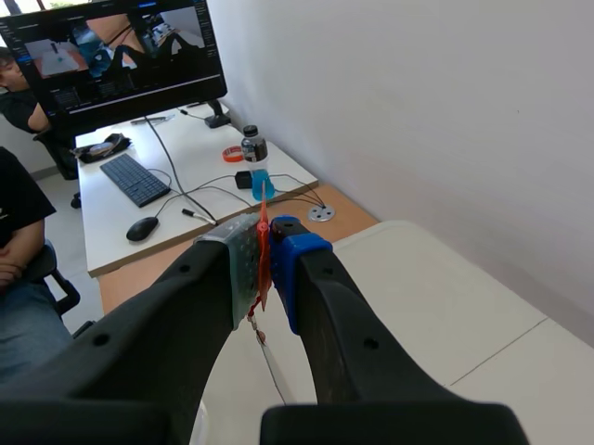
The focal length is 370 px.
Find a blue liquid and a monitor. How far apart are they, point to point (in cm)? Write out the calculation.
Blue liquid: at (261, 176), depth ≈ 107.5 cm
Monitor: at (108, 62), depth ≈ 116.8 cm
Offset in the image plane ≈ 64.0 cm
Depth offset = 116.8 − 107.5 = 9.3 cm
Total distance = √(offset in the image plane² + depth offset²) = √(64.0² + 9.3²) = 64.7 cm
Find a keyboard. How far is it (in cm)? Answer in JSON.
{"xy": [139, 184], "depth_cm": 122.7}
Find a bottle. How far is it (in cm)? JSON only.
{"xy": [254, 147], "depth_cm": 98.9}
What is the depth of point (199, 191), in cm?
117.4
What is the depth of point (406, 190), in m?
0.819
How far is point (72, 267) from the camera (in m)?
2.046
